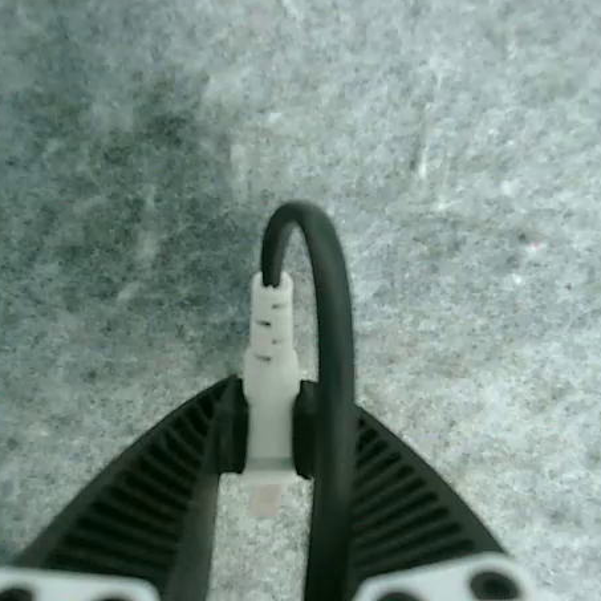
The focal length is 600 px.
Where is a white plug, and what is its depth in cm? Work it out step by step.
Pixel: (271, 362)
Endpoints: (244, 394), (296, 394)
Apparent size = 296 − 244 = 52 px
Physical size ≈ 1.0 cm
Distance from the camera = focal length × physical size / apparent size = 600 × 1.0 / 52 = 11.5 cm
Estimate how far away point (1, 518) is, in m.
0.157
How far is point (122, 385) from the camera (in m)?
0.153
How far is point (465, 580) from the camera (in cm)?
7.4
